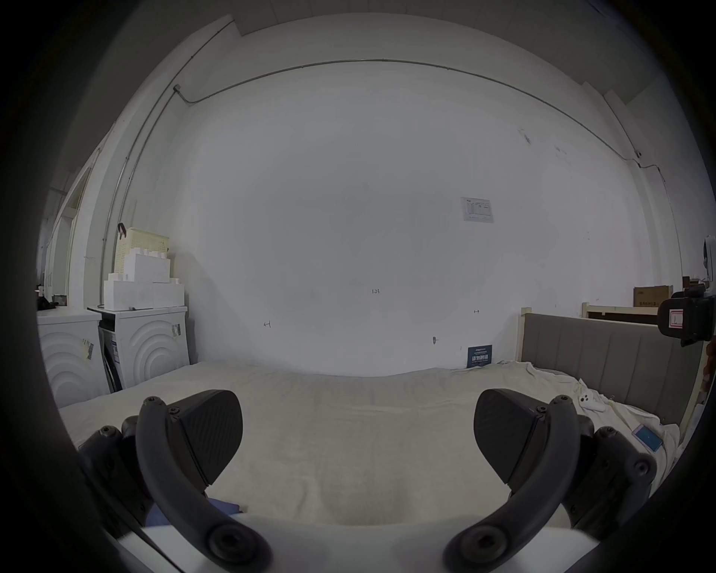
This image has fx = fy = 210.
**Question:** For the point at column 454, row 357 and the point at column 358, row 472, which is farther from the camera?
(a) the point at column 358, row 472
(b) the point at column 454, row 357
**Answer:** b

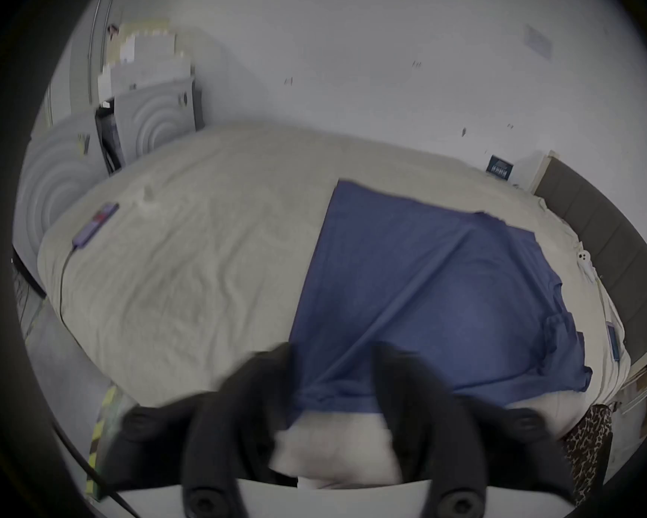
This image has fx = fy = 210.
**Question:** For the point at column 238, row 201 and the point at column 291, row 141, which is farther from the camera?
(a) the point at column 291, row 141
(b) the point at column 238, row 201
**Answer:** a

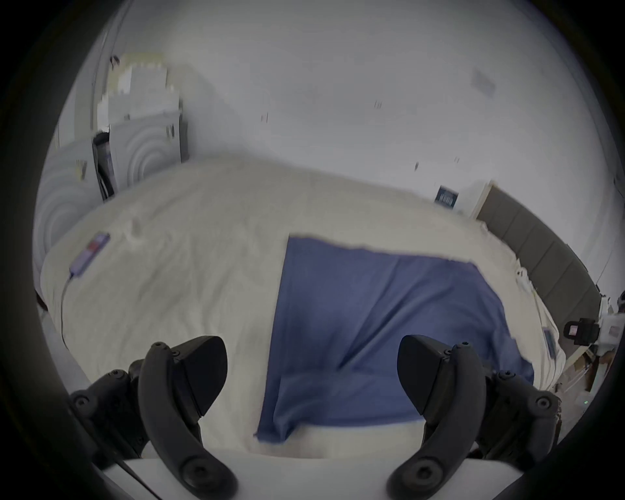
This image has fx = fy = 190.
**Question:** For the point at column 400, row 119 and the point at column 462, row 236, which is farther from the camera?
(a) the point at column 462, row 236
(b) the point at column 400, row 119
**Answer:** b

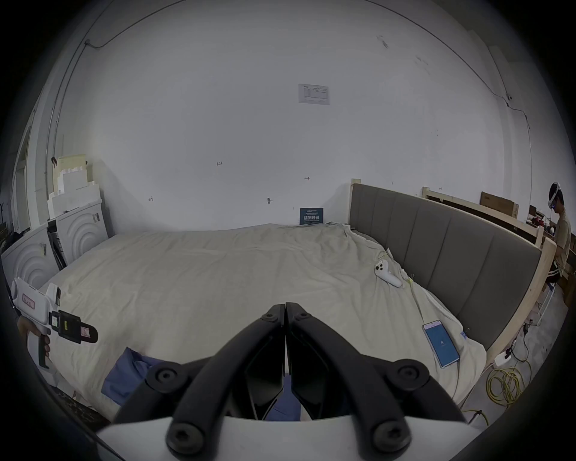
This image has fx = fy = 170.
**Question:** For the point at column 317, row 353 and the point at column 306, row 120, which is farther from the camera?
(a) the point at column 306, row 120
(b) the point at column 317, row 353
**Answer:** a

